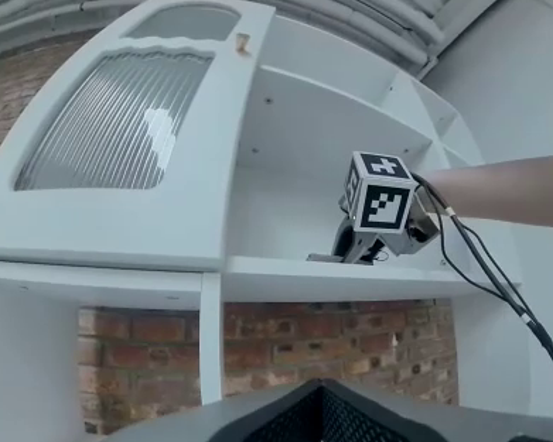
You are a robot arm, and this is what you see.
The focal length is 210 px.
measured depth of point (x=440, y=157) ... 15.2 in
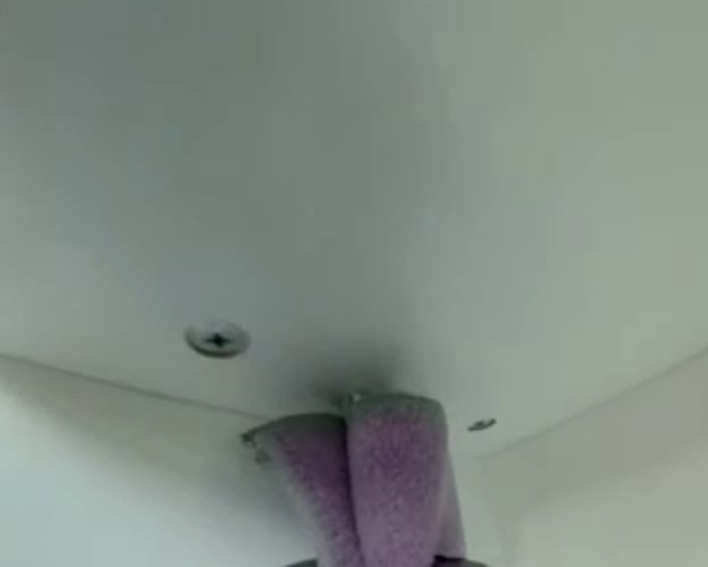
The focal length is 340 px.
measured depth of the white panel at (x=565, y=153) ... 2.5 in
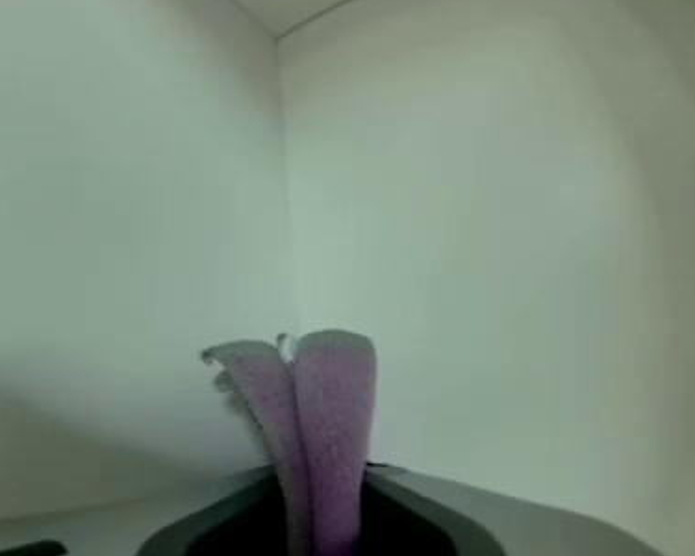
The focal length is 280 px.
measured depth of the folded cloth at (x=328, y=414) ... 3.2 in
